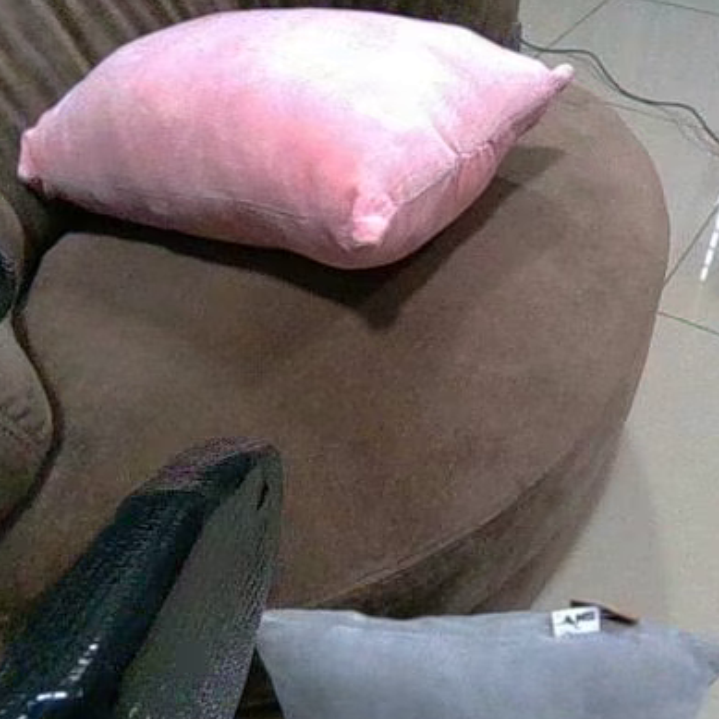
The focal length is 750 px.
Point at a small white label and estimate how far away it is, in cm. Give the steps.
Pixel: (579, 620)
Edges: (553, 623), (599, 618)
Apparent size = sqrt((599 - 553)**2 + (623 - 618)**2) = 46 px
Real size ~ 2.9 cm
Depth = focal length * real size / apparent size = 750 * 2.9 / 46 = 47.3 cm
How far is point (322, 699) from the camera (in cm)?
44.7
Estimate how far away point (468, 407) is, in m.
0.53
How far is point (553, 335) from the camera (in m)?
0.57
